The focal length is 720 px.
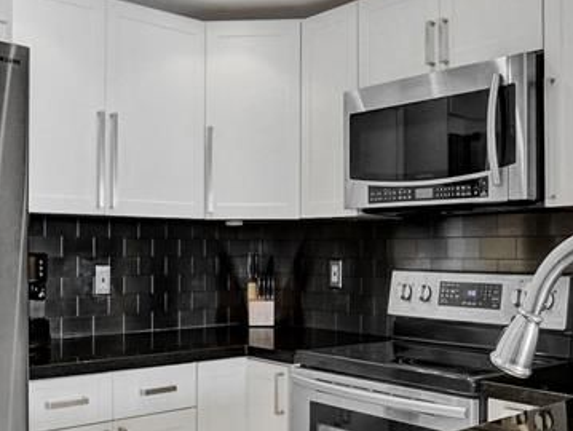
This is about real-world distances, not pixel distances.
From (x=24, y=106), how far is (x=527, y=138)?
1.59m

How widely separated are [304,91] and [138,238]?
1017mm

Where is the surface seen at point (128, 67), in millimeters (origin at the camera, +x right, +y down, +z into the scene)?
(-656, -605, 2975)

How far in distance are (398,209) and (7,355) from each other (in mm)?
1510

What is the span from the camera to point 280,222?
3.69 m

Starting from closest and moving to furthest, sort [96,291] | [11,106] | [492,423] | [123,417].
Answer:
[492,423], [11,106], [123,417], [96,291]

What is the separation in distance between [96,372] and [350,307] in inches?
51.3

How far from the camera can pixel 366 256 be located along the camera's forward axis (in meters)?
3.31

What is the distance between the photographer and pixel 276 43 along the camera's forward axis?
3261mm

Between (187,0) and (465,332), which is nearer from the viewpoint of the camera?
(465,332)

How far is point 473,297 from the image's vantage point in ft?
9.13

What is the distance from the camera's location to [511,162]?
240 cm

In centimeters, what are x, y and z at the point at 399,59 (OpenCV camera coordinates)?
(44, -60, 285)

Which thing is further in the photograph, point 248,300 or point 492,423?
point 248,300

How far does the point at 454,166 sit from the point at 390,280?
795 millimetres

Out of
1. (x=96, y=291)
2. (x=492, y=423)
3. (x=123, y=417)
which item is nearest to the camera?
(x=492, y=423)

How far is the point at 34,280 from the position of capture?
2811mm

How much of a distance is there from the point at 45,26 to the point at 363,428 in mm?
1891

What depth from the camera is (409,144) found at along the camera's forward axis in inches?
107

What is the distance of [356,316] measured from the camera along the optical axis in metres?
3.32

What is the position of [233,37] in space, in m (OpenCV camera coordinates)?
(-0.24, -0.79, 3.27)

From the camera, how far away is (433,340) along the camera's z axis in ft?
9.57

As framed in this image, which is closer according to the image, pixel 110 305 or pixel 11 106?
pixel 11 106
